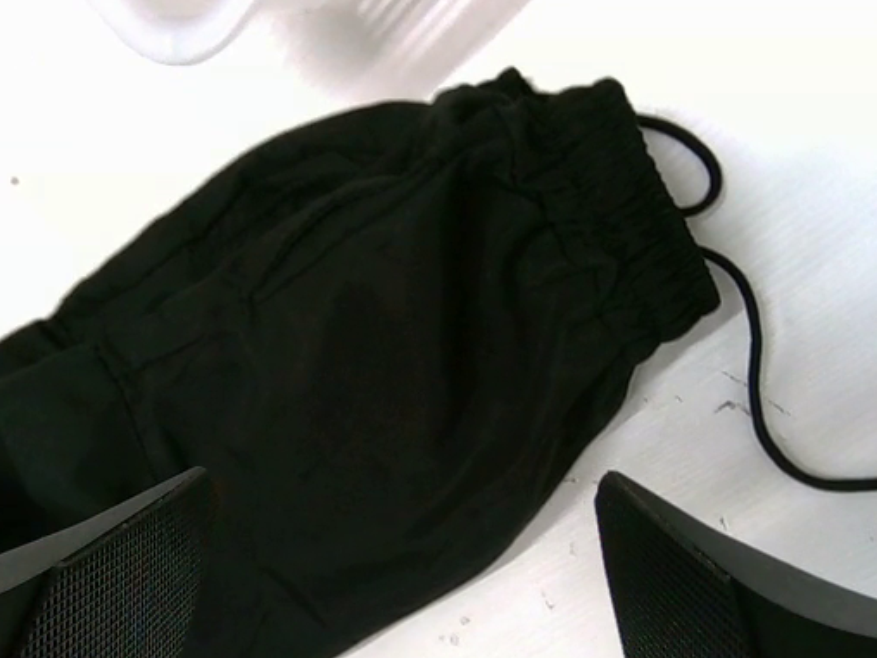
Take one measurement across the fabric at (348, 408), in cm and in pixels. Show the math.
Physical size: about 23.9 cm
Opposite edges: (192, 197), (472, 575)
Size in pixels = sqrt((472 - 192)^2 + (575 - 197)^2) = 470 px
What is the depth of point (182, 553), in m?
0.13
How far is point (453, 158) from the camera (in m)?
0.24
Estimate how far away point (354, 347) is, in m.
0.29
